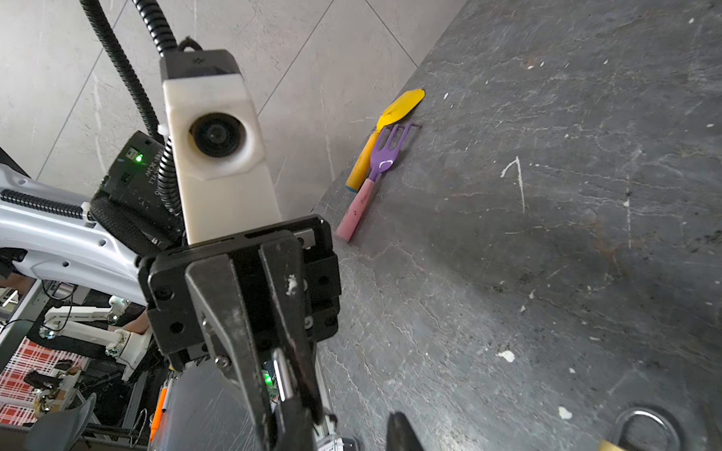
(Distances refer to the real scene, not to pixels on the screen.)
| point-to-point distance point (297, 310)–point (710, 165) | 28.9 cm |
| nearer the camera, point (710, 165) or point (595, 33) | Point (710, 165) |
| true distance point (713, 188) to point (595, 33) | 21.3 cm |
| extra camera distance point (312, 99) compared to point (713, 188) | 45.4 cm |
| depth of point (606, 337) | 22.2 cm |
| point (297, 310) z-depth | 13.3 cm |
| viewer distance to point (65, 140) | 56.2 cm |
